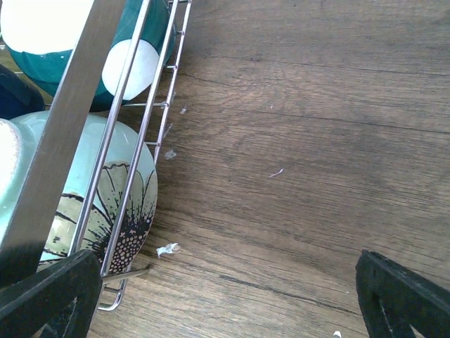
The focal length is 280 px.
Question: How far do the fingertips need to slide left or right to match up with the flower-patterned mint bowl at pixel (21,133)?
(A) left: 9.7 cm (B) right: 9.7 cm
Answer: (A) left: 9.7 cm

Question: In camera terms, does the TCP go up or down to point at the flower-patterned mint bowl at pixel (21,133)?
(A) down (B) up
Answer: (B) up

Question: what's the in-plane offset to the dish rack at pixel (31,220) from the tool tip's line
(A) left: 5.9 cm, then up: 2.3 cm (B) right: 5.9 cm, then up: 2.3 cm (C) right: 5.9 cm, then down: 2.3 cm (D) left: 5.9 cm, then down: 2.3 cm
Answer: (A) left: 5.9 cm, then up: 2.3 cm

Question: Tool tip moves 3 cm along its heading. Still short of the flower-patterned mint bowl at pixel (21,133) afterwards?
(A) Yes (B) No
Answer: (A) Yes

